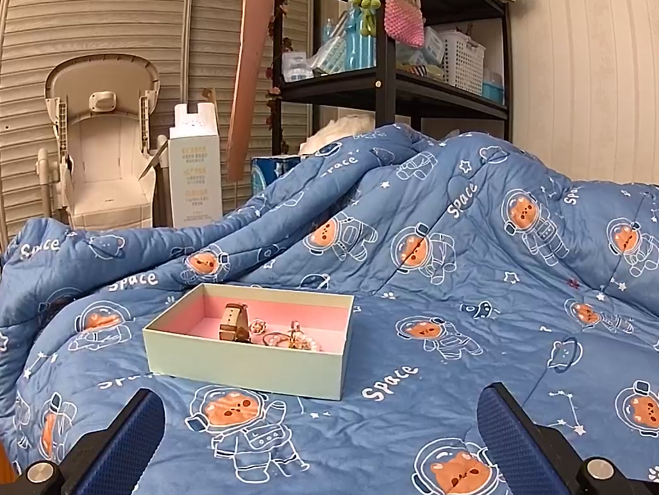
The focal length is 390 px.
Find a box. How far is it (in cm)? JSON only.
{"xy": [252, 367], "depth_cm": 35.1}
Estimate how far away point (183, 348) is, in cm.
35.7
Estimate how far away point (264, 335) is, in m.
0.468
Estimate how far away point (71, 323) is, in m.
0.428
